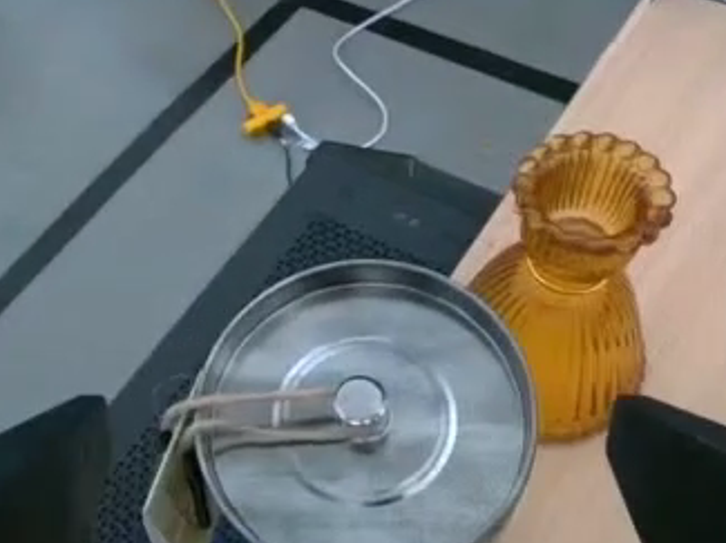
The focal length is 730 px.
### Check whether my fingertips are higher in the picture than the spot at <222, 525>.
Yes.

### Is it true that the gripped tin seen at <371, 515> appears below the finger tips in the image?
Yes.

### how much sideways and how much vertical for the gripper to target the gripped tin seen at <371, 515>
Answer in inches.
0.2 inches to the right, 1.5 inches down.

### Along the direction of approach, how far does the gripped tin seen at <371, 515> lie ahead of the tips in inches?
1.3 inches.

